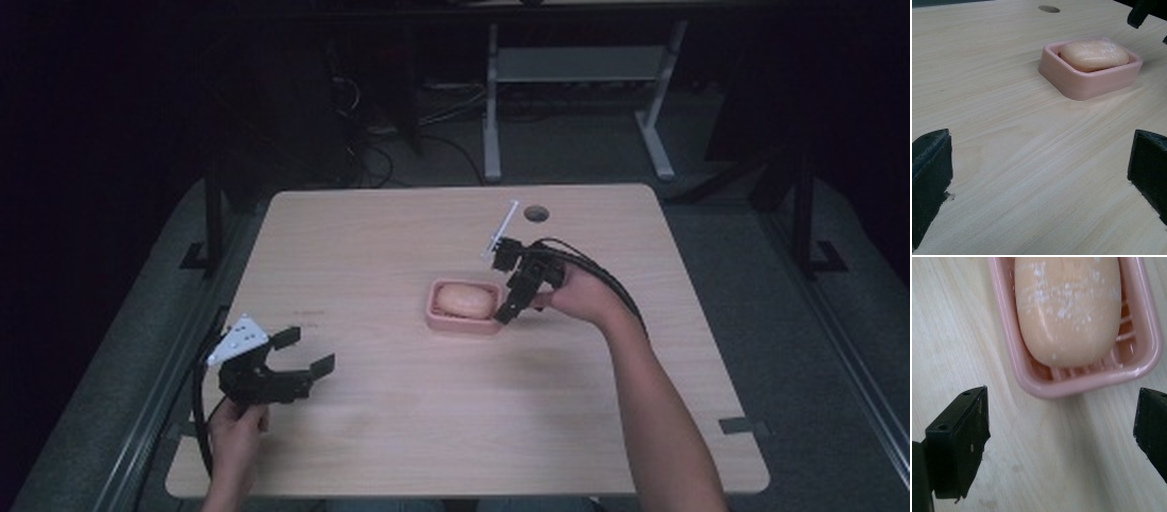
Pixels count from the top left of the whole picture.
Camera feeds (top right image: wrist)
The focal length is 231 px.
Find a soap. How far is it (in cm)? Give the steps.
Pixel: (1094, 53)
Edges: (1062, 59), (1126, 52)
Size in pixels = √((1126 - 1062)² + (59 - 52)²) = 64 px
Physical size ≈ 8.3 cm
Depth = focal length · physical size / size in pixels = 231 · 8.3 / 64 = 30.0 cm
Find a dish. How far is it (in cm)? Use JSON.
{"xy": [1090, 76], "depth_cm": 25.6}
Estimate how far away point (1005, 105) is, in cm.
25.1
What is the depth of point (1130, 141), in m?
0.24
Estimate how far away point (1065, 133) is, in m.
0.23
